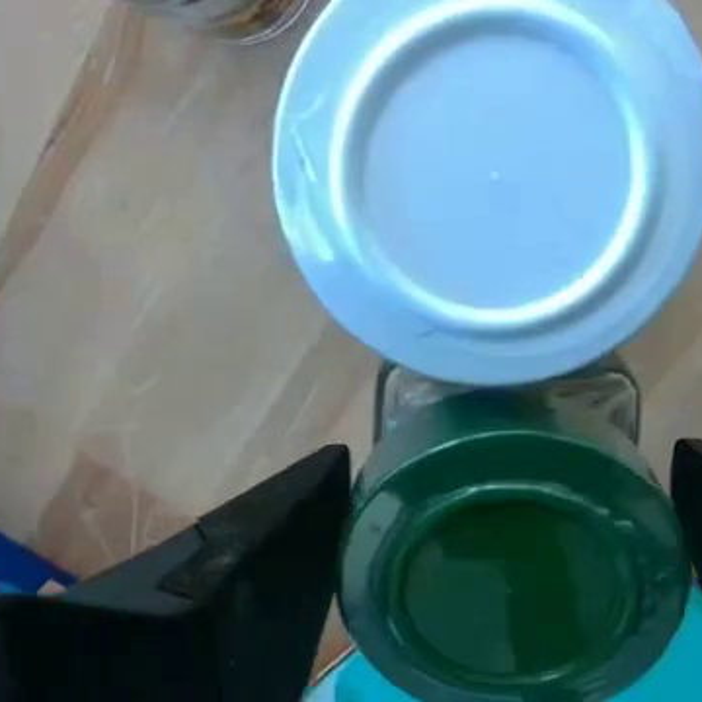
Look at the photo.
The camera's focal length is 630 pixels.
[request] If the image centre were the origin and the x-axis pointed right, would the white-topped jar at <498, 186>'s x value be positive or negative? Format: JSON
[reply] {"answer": "positive"}
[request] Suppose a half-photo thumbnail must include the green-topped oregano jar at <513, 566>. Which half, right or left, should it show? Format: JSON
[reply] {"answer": "right"}
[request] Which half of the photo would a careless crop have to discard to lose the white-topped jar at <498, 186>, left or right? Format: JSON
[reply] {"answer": "right"}
